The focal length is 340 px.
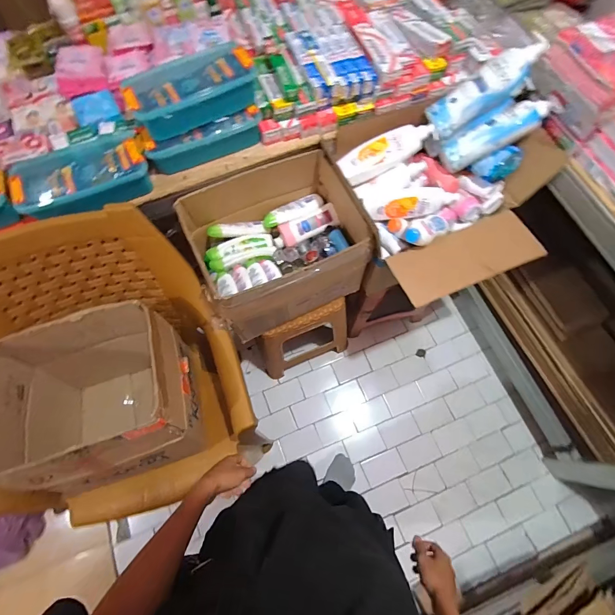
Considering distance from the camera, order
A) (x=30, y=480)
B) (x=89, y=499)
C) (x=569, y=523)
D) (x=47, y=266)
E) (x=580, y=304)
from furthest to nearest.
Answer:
(x=569, y=523) > (x=580, y=304) > (x=89, y=499) > (x=47, y=266) > (x=30, y=480)

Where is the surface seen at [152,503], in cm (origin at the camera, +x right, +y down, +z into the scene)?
(-40.4, 51.1, 89.1)

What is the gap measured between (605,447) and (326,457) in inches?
34.47

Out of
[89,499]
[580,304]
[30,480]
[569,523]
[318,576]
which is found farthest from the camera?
[569,523]

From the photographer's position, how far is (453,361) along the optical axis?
4.569ft

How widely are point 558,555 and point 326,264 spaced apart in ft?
4.287

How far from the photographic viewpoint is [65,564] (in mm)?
1228

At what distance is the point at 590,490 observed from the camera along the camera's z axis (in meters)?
1.237

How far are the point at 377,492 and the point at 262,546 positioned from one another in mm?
995

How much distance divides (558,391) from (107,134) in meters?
1.459

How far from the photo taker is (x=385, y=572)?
462 millimetres

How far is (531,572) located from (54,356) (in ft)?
5.204

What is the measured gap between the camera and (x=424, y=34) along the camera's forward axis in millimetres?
769

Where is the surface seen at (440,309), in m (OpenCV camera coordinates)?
(0.564, 0.010, 1.447)

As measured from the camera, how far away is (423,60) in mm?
787

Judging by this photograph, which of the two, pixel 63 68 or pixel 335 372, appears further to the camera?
pixel 335 372

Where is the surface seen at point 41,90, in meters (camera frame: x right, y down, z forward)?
(-0.643, -0.525, 0.826)

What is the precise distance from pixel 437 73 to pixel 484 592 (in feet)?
4.952

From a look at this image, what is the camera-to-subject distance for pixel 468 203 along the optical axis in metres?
0.887

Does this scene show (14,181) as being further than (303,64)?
No

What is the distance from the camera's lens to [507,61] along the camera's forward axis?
73.0 cm

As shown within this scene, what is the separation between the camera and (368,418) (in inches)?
52.94

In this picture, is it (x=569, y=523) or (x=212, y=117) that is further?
(x=569, y=523)
